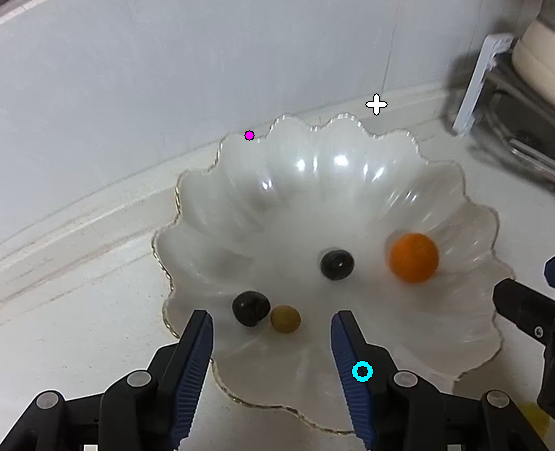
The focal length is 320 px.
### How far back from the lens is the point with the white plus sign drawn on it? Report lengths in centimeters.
About 37.3 cm

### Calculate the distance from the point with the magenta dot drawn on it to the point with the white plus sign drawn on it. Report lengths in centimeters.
About 17.3 cm

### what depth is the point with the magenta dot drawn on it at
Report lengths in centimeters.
About 32.0 cm

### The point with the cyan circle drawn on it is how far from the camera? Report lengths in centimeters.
About 8.0 cm

